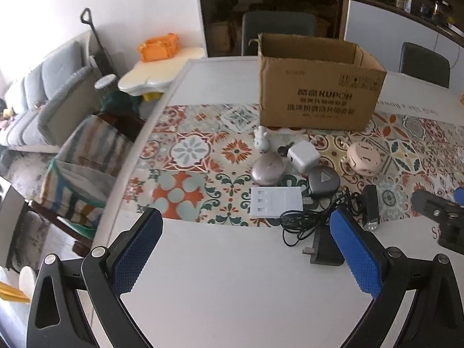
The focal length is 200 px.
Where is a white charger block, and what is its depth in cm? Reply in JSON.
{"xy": [302, 154], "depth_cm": 32.3}
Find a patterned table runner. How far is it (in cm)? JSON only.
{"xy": [192, 171], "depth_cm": 34.6}
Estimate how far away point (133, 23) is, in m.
1.28
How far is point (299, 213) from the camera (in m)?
0.26
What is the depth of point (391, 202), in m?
0.28
